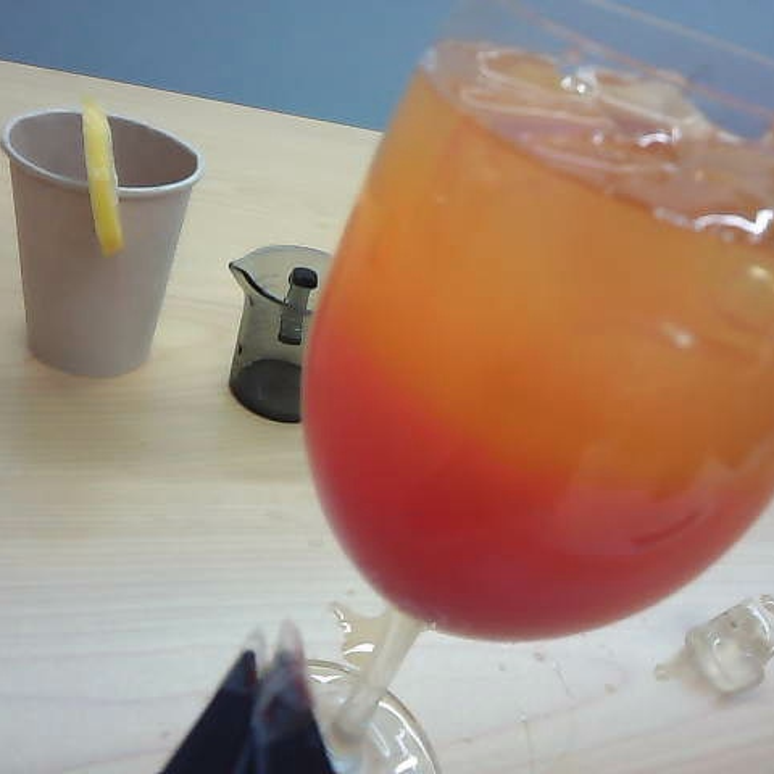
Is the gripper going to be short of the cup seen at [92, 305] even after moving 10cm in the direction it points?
yes
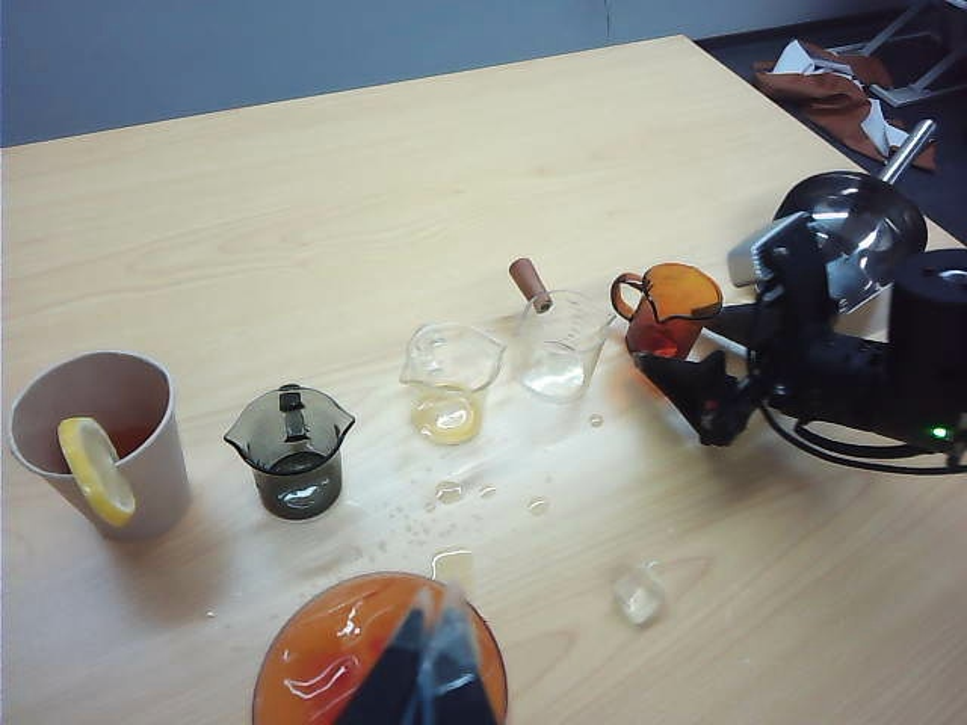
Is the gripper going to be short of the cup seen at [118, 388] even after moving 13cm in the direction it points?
yes
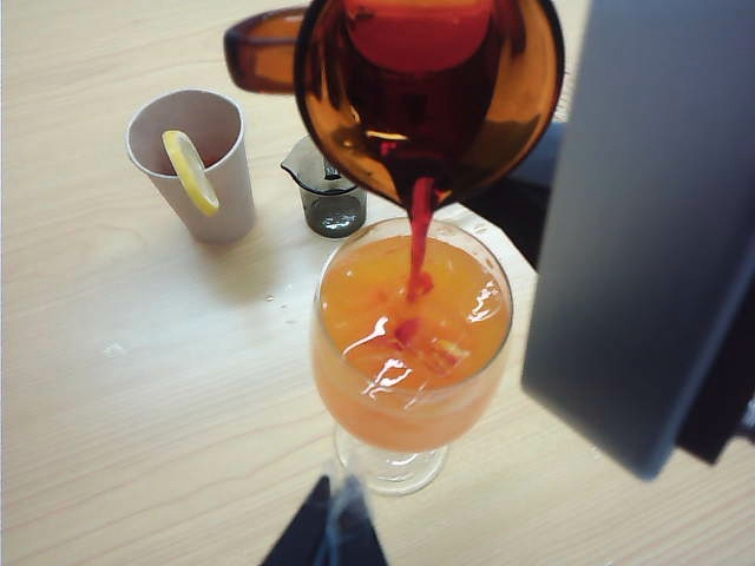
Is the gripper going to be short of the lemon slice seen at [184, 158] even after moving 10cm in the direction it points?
yes
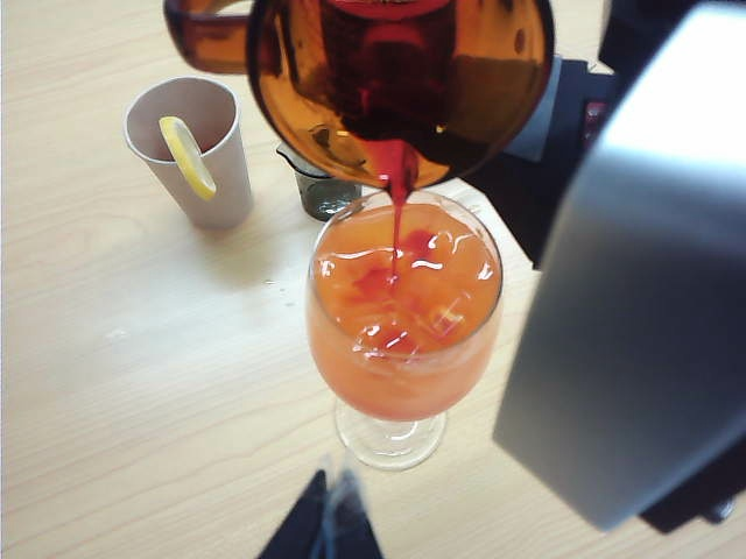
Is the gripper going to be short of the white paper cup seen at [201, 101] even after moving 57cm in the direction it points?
no
